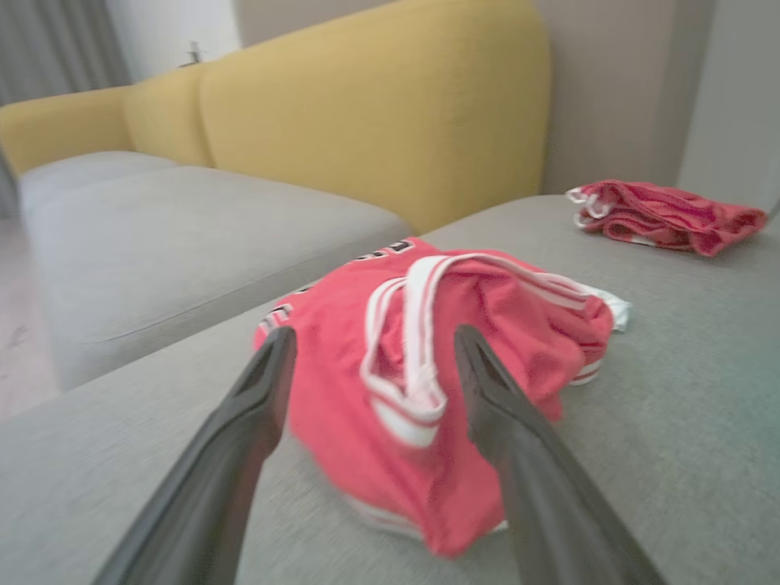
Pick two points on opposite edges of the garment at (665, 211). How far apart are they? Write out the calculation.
Actual span ~ 5.7 cm
Endpoints: (659, 246), (670, 188)
Apparent span = sqrt((670 - 659)**2 + (246 - 188)**2) = 59 px
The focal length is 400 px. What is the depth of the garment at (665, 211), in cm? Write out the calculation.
Depth = focal length * actual span / apparent span = 400 * 5.7 / 59 = 38.6 cm
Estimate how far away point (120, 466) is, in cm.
22.3
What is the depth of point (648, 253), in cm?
39.4
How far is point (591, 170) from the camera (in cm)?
79.3
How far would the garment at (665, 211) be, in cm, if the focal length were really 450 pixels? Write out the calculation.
Depth = focal length * actual span / apparent span = 450 * 5.7 / 59 = 43.5 cm
